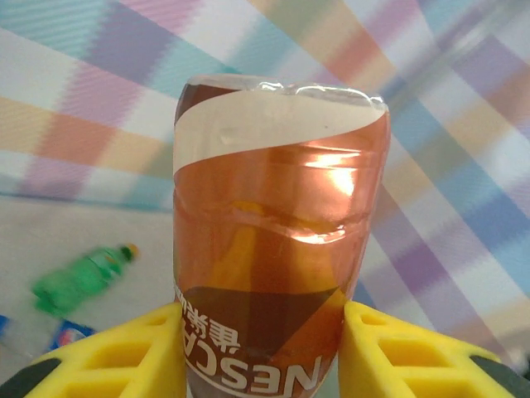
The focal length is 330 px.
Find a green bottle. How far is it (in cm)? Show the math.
Position in the image: (79, 279)
Opposite edges: (74, 260), (97, 294)
Size in the image = sqrt((97 - 74)^2 + (294 - 260)^2) = 41 px
Real size ≈ 5.8 cm
Distance from the camera = focal length * real size / size in the image = 330 * 5.8 / 41 = 46.7 cm
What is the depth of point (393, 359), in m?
0.068
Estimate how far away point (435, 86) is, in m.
0.721
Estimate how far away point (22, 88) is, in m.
0.395
